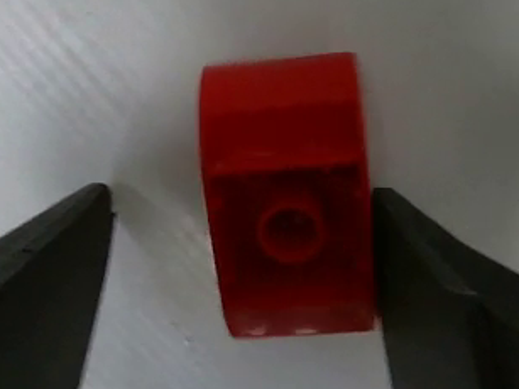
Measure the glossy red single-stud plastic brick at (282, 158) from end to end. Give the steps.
Physical size ≈ 5.5 cm
Opposite edges: (274, 61), (299, 334)
Size in the image = sqrt((299 - 274)^2 + (334 - 61)^2) = 274 px
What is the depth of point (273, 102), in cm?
12.4
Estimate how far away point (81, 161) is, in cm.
15.0
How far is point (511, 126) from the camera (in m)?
0.141
